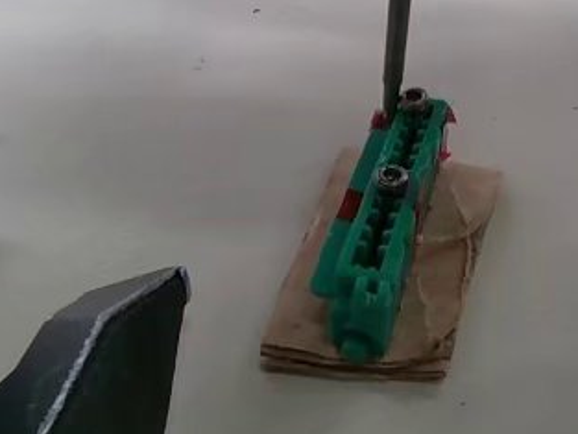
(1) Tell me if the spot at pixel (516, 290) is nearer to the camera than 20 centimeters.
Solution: Yes
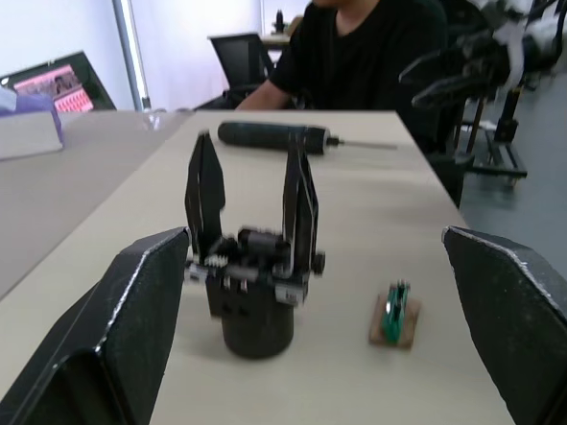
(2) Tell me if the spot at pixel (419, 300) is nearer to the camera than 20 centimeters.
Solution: No
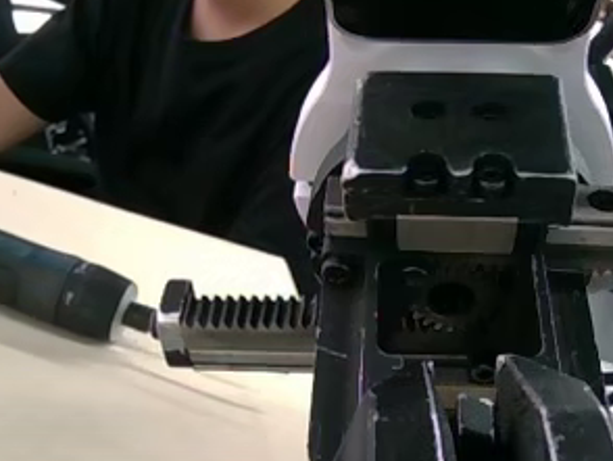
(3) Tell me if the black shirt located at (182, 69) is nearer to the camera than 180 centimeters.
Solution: Yes
